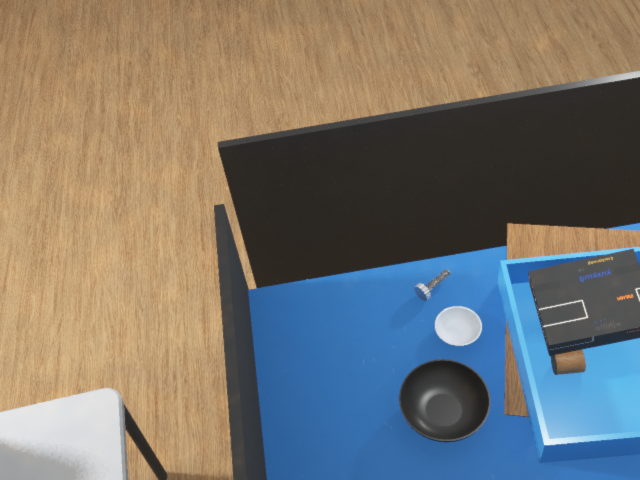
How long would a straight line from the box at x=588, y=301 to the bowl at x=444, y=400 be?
Somewhere around 1.1 feet.
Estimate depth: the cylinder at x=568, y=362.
Somewhere near 5.0 feet.
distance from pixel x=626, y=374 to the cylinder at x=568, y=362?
Close to 0.4 feet.
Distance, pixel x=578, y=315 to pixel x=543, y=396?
It's about 0.6 feet.
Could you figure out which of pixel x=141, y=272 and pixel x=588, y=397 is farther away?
It would be pixel x=141, y=272.
